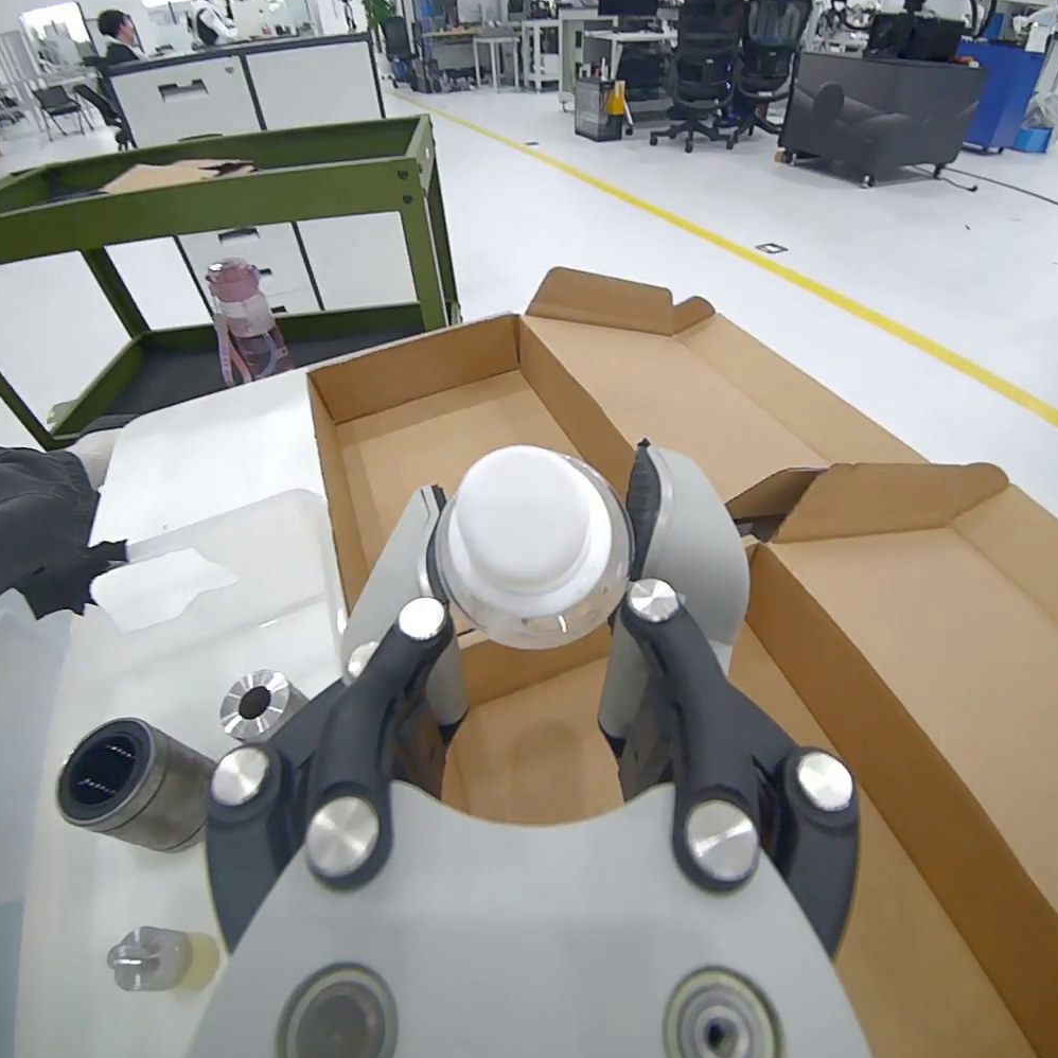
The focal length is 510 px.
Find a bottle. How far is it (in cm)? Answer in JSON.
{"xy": [254, 348], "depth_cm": 87.2}
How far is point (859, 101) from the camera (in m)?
2.607
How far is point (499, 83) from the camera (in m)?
5.275
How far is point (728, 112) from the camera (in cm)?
343.6
